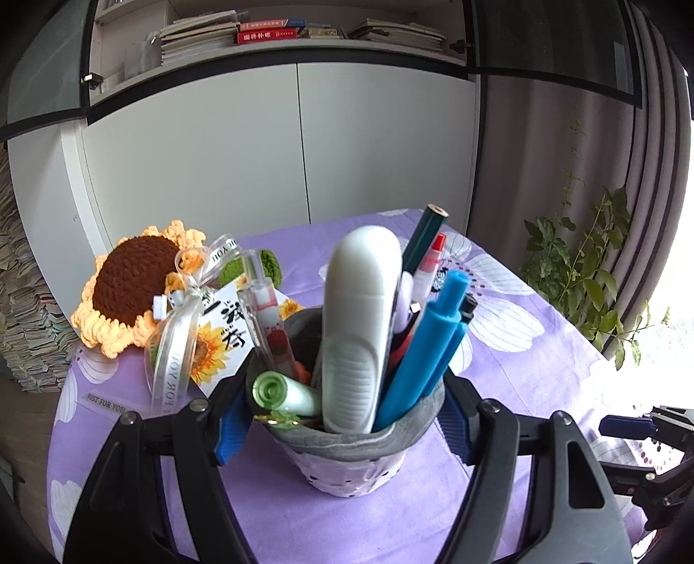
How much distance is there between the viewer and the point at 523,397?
0.17 m

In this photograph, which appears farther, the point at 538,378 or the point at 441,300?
the point at 538,378

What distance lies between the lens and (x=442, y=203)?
2.471 feet

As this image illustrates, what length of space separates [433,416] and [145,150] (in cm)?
63.7

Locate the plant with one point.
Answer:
(577, 269)

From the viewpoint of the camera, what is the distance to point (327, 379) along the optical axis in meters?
0.06

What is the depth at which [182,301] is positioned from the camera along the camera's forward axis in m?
0.20

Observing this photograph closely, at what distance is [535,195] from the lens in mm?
582

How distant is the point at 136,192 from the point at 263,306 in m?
0.60

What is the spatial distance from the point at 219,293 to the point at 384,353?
211mm

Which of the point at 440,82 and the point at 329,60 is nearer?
the point at 329,60

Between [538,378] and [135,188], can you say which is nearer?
[538,378]

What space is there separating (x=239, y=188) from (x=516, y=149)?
2.477ft

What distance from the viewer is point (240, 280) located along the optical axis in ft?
0.80

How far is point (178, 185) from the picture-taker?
460mm

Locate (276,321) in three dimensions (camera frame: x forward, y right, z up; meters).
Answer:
(0.083, -0.023, -0.012)

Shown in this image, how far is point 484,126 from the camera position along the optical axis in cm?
65.6

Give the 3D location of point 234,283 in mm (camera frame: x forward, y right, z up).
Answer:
(238, -109, 0)
